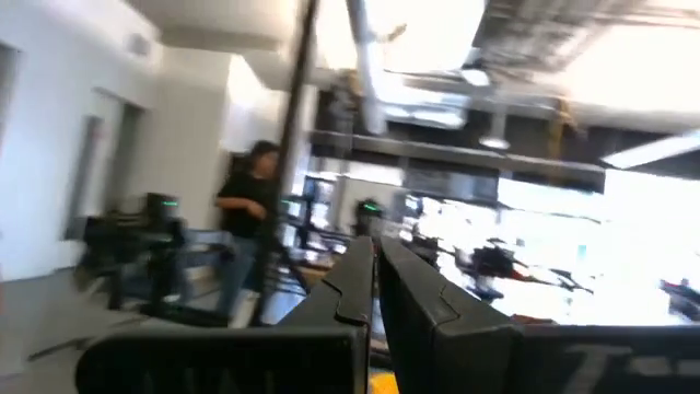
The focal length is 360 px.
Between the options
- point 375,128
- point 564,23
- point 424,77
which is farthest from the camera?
point 375,128

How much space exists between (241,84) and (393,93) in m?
1.74

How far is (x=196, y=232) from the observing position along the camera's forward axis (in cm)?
96.5

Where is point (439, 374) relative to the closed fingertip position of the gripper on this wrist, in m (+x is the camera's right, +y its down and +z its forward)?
(0.004, 0.009, -0.053)

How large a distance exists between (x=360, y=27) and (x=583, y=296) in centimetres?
375.8

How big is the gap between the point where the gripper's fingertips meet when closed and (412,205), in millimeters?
4156

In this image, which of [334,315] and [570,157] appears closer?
[334,315]

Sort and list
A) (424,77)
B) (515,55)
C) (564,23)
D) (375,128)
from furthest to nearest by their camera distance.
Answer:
1. (375,128)
2. (424,77)
3. (515,55)
4. (564,23)

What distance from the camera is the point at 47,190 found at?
317.6 cm

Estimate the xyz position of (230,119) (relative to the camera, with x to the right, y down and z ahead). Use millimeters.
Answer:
(-1286, -852, 3922)

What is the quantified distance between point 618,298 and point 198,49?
542.3cm

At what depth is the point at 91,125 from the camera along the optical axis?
11.108 ft

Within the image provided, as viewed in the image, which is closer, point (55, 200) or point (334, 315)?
point (334, 315)

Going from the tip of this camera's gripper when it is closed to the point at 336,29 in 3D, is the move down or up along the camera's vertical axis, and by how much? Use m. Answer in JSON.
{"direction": "up", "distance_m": 1.576}

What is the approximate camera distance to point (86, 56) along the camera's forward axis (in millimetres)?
3184

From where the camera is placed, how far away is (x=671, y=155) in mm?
3972

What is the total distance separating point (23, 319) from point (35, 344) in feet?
1.45

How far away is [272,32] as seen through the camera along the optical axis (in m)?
3.60

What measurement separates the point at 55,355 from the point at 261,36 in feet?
10.57

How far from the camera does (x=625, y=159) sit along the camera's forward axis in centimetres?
397.4

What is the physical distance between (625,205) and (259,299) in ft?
15.17

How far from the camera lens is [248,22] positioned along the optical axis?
3.52 m

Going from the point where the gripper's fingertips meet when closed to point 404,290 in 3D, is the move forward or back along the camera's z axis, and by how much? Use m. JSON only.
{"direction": "back", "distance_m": 0.035}

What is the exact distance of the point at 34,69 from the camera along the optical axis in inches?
111.88

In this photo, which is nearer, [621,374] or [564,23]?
[621,374]

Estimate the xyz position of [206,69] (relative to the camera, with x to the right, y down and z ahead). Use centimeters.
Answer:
(-154.6, -140.0, 390.0)

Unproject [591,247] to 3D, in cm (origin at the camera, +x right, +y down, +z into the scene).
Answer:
(279.8, 57.7, 407.6)
